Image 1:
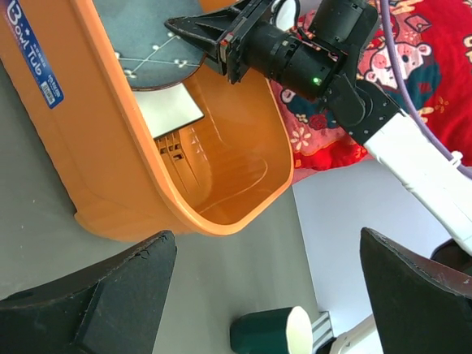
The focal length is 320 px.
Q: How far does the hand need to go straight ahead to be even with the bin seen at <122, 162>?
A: 10.4cm.
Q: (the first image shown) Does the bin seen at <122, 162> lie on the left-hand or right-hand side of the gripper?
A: Left.
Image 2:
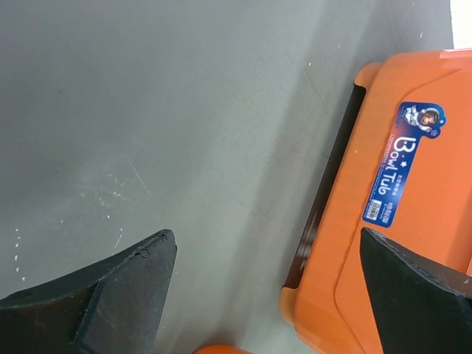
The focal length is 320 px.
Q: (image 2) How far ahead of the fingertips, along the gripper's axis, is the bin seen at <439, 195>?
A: 8.9cm.
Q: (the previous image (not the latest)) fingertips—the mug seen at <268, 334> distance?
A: 36.0cm.
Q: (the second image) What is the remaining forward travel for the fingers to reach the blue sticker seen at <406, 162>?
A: 12.6cm.
